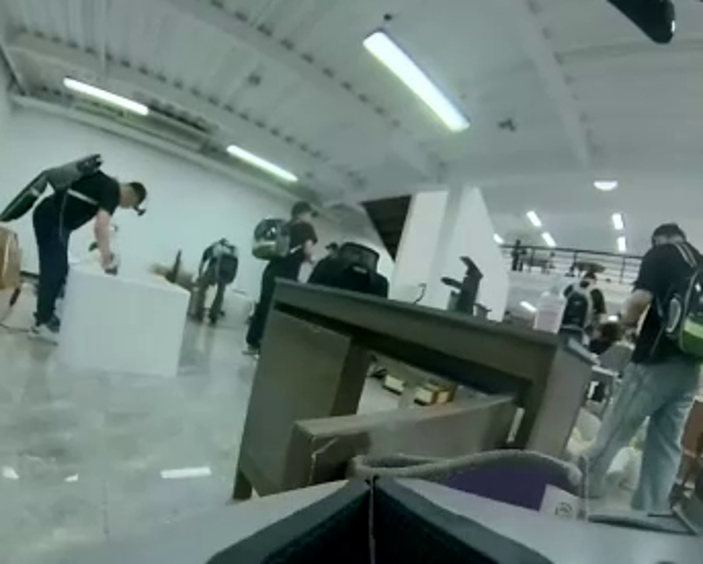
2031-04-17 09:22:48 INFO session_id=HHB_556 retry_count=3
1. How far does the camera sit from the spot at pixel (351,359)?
64 centimetres
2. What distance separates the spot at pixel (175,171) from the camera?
464 centimetres
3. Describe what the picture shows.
Several people, some wearing backpacks, stand or bend over in a large white room with a shiny floor and bright ceiling lights, with a dark wooden piece of furniture in the foreground.
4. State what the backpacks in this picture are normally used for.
Carrying belongings on the back
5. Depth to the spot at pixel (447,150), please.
374 centimetres
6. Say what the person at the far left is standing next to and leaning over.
The person is leaning over a large white box-shaped block.
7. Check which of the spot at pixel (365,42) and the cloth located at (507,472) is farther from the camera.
the spot at pixel (365,42)
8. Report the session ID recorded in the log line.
HHB_556
